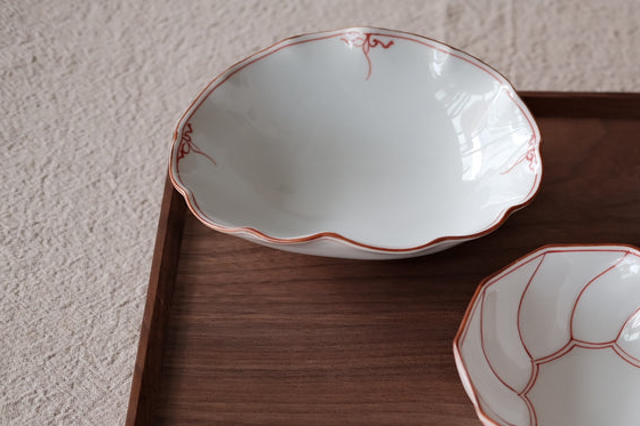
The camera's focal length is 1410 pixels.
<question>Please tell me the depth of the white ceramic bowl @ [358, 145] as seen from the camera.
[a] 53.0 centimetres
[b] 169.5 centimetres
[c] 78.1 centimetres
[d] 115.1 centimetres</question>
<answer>[c]</answer>
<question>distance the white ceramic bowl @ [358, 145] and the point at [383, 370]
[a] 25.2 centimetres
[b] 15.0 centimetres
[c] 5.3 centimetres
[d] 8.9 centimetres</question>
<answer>[b]</answer>
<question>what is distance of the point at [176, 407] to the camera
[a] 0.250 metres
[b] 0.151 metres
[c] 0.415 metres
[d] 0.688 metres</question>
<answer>[d]</answer>
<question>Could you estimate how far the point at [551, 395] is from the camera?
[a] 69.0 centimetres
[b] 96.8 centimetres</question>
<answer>[a]</answer>
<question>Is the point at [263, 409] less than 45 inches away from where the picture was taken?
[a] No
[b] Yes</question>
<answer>[b]</answer>
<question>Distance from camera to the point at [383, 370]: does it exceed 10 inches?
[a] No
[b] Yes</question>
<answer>[b]</answer>
